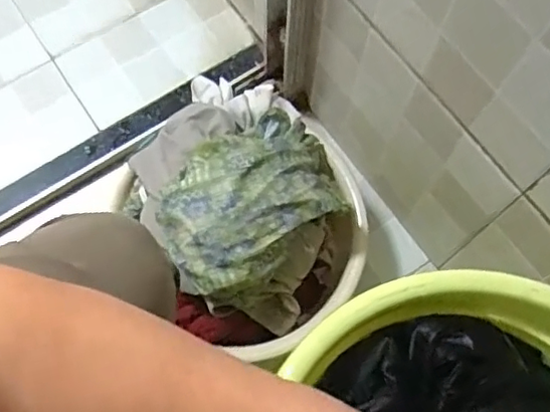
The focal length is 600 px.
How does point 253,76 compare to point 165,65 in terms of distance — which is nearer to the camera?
point 253,76

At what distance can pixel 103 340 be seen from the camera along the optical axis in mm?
284

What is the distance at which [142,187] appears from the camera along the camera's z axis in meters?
0.714

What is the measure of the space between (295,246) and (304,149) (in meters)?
0.124

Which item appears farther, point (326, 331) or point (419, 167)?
point (419, 167)

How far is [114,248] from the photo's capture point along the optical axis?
348 mm

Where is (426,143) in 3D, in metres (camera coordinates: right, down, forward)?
(0.174, -0.072, 0.695)

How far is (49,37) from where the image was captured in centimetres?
98.3

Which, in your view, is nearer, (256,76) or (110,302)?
(110,302)

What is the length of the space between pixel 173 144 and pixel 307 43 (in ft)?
0.692

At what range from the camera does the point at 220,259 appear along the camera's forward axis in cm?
60.3

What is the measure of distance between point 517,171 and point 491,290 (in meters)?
0.122

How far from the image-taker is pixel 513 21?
1.478 feet

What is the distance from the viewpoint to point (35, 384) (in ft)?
0.898

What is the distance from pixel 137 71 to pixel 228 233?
0.458 metres

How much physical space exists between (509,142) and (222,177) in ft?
0.896

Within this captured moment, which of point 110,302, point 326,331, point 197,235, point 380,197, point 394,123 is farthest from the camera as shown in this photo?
point 380,197

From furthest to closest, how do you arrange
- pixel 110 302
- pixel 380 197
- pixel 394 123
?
1. pixel 380 197
2. pixel 394 123
3. pixel 110 302

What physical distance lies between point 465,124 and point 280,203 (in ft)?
0.627

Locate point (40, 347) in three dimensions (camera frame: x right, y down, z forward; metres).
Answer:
(-0.109, 0.066, 0.275)

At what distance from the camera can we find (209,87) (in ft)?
2.501

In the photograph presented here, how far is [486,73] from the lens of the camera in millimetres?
507

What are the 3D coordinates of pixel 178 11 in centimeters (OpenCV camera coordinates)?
(-15.0, -30.3, 92.5)
